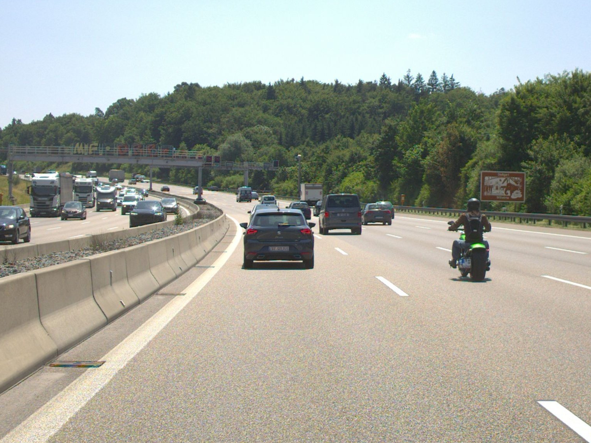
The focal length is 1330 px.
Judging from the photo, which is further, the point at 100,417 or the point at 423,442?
the point at 100,417

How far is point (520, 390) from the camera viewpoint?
1082 cm

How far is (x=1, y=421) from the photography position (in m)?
9.25

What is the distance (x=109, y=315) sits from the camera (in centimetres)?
1596

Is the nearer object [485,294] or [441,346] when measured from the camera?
[441,346]

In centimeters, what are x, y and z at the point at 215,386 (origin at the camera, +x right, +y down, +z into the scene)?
(-66, 137, 1111)

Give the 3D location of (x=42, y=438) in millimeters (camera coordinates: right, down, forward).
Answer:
(-1640, 1400, 8650)

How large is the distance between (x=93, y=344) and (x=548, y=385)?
5387 mm

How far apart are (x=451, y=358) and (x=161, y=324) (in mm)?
4804

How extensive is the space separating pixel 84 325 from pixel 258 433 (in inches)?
236

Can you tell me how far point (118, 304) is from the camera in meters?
16.9

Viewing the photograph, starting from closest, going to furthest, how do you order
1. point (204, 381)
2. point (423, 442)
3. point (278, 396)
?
point (423, 442) < point (278, 396) < point (204, 381)

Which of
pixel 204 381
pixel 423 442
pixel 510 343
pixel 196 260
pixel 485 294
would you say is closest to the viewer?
pixel 423 442

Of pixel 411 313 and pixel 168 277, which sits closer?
pixel 411 313

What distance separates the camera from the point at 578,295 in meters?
21.8

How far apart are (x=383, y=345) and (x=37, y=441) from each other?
626 cm

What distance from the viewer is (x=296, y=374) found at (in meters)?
11.9

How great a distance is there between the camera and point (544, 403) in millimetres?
10068

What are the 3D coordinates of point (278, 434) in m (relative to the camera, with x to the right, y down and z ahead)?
(-0.11, 1.41, 8.84)

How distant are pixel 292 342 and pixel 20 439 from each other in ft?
20.3

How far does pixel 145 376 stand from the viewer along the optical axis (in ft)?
38.4

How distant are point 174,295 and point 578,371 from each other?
10549 mm

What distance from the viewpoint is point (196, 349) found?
13927mm
